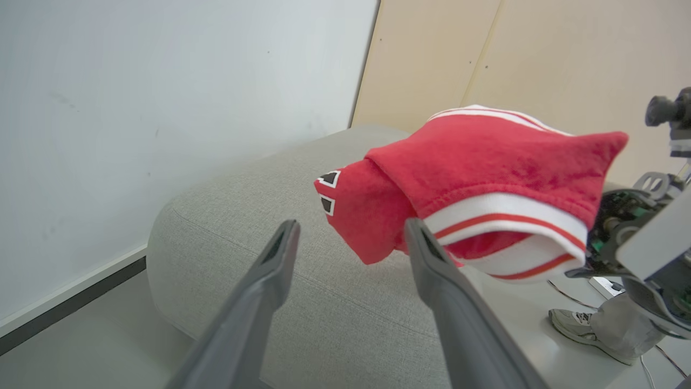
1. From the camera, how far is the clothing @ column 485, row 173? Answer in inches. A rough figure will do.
Looks like 6 in.
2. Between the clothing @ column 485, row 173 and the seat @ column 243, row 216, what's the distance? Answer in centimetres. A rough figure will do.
roughly 36 cm
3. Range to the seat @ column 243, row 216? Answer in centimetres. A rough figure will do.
Close to 41 cm.
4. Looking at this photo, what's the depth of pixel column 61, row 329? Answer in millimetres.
500 mm, roughly.
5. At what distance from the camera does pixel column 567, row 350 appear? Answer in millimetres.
That's 782 mm.
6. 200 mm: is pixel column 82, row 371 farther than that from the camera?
yes
